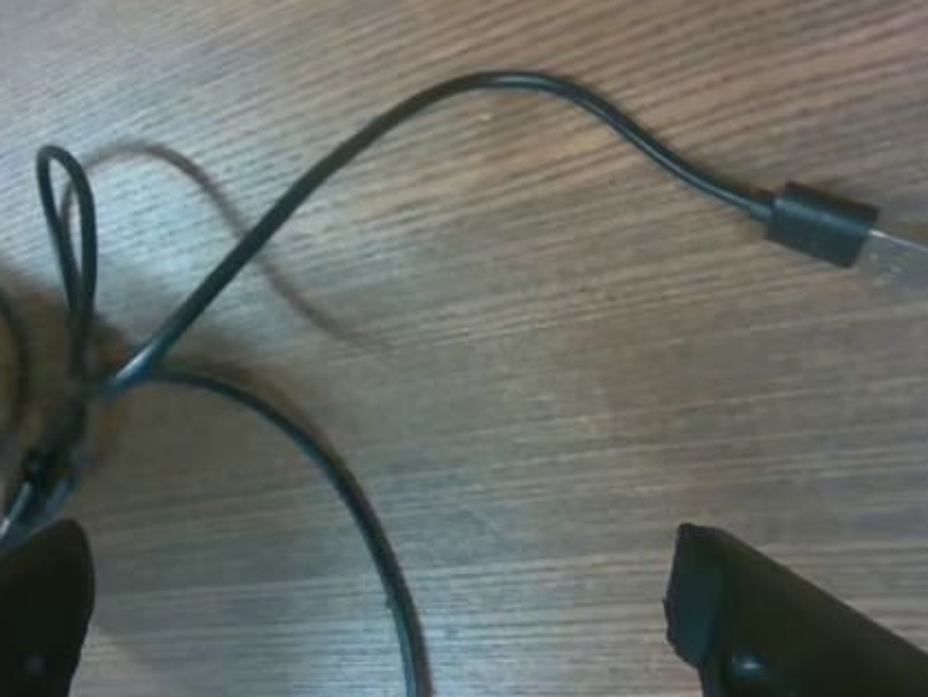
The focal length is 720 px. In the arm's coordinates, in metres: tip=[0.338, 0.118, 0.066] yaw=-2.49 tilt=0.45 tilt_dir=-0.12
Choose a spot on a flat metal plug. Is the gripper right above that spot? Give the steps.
Flat metal plug: at (911, 253)
Going straight down, the gripper lands at: (499, 410)
Error right in the picture: about 0.079 m
Error up in the picture: about 0.039 m
Picture right, in the arm's axes = (cos(yaw), sin(yaw)) = (cos(-2.49), sin(-2.49)) = (-0.795, -0.606)
Picture up, in the arm's axes = (-sin(yaw), cos(yaw)) = (0.606, -0.795)
Move = error right * picture right + error up * picture up = 0.079 * (-0.795, -0.606) + 0.039 * (0.606, -0.795) = (-0.039, -0.079) m
New position = tip + move = (0.338, 0.118) + (-0.039, -0.079) = (0.299, 0.039) m
Distance to move = sqrt((-0.039)^2 + (-0.079)^2) = 0.088 m
Lined up (within 0.02 m)? 0.088 >= 0.02, so no
